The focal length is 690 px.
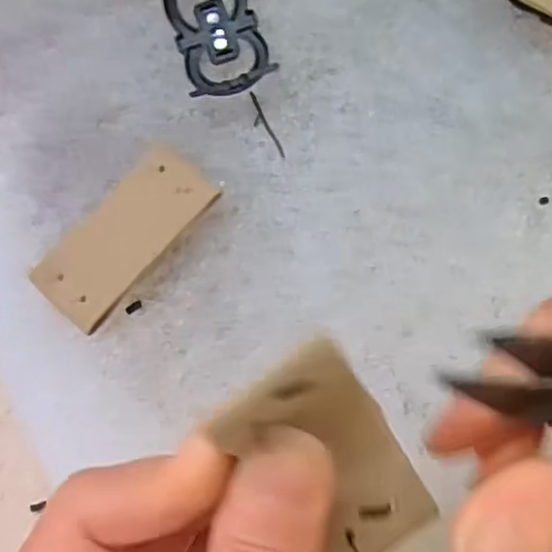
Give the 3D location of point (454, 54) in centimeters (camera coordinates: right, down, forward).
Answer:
(5.7, -7.1, 22.0)

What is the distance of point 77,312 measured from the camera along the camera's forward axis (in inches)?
8.41

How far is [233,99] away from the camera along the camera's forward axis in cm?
22.6

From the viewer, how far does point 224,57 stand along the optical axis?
0.23 m

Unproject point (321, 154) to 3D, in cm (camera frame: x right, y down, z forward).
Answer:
(1.5, -3.9, 22.0)

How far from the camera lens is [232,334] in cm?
21.4

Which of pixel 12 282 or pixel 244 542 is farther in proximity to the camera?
pixel 12 282

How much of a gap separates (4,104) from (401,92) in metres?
0.13

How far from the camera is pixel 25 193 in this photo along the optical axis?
229mm

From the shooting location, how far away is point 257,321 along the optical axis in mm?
214

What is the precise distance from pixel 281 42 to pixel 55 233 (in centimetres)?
9.6

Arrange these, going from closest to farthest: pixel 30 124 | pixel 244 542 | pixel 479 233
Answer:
pixel 244 542 → pixel 479 233 → pixel 30 124

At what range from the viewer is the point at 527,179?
21.2cm

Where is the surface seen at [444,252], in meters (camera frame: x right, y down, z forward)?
(0.052, -0.007, 0.210)

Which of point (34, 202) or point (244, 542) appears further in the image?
point (34, 202)

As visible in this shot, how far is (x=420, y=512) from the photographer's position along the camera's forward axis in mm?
143

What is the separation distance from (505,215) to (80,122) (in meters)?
0.14

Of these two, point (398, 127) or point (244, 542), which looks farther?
point (398, 127)

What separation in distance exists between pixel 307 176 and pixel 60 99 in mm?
86

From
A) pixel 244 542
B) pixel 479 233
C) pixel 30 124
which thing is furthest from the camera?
pixel 30 124

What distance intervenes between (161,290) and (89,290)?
2.2cm

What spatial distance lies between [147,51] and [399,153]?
0.296 ft

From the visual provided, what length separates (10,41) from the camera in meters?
0.24
